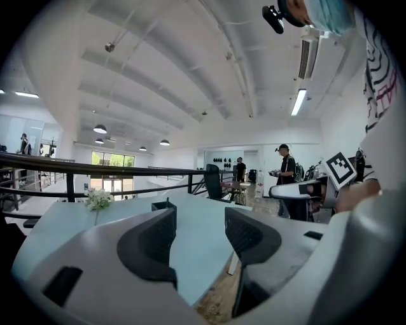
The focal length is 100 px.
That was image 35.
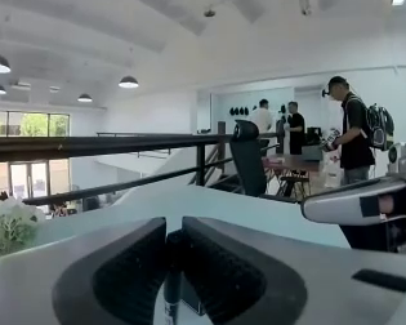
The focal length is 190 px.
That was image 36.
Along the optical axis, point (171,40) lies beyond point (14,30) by 2.51 metres.
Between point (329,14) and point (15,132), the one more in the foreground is point (329,14).
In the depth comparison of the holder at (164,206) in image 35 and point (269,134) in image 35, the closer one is the holder at (164,206) in image 35.
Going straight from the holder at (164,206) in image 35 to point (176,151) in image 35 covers 6.15 metres.
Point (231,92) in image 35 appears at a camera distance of 2.98 metres.
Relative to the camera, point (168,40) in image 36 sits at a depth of 5.18 metres.
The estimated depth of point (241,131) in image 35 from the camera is 4.36 metres.
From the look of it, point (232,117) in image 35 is 4.60 metres from the camera.
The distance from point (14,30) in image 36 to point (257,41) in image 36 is 6.08 metres.
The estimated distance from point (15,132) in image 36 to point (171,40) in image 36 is 5.93 metres.
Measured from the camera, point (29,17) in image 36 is 2.48 metres away.
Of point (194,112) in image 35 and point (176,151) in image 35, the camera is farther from point (176,151) in image 35.
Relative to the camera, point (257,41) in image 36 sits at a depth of 4.12 metres.
